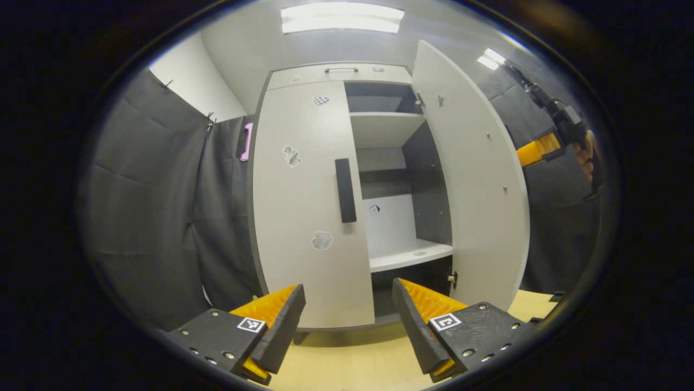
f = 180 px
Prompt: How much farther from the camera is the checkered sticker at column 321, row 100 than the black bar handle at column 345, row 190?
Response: 2.9 inches.

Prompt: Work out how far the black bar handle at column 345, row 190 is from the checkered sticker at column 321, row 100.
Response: 12.3 inches.

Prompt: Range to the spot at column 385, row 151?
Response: 27.7 inches.

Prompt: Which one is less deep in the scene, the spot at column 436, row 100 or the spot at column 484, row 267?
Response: The spot at column 484, row 267.

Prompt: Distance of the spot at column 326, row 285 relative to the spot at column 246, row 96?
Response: 108.7 inches.

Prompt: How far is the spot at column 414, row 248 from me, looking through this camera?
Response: 19.5 inches.

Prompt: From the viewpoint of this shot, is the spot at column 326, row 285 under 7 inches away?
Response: No.

